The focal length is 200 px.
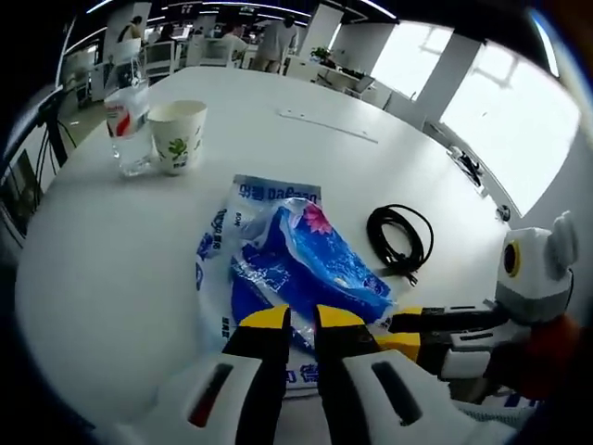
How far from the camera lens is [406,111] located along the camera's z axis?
1.37m

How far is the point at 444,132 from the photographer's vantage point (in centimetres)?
200.0

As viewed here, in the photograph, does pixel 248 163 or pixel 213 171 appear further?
pixel 248 163

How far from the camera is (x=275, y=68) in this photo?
6.678ft

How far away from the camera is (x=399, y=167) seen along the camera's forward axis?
442mm

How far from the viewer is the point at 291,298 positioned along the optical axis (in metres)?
0.14

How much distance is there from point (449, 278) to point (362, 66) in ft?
16.97

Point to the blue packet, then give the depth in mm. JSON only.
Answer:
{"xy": [301, 260], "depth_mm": 151}

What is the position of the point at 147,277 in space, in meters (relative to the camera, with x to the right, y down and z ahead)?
(-0.138, 0.050, 0.129)

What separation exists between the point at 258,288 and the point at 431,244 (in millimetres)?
243

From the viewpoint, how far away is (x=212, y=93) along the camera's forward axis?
0.41m

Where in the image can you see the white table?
(111,250)

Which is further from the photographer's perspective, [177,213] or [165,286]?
[177,213]

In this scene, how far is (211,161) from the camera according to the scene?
0.24 m

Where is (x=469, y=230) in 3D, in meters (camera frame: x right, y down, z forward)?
(0.471, 0.026, 0.404)

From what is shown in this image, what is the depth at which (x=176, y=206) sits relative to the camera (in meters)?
0.18

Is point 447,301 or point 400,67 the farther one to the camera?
point 400,67

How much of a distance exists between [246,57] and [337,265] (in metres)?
3.36

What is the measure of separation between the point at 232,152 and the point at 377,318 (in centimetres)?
27.7
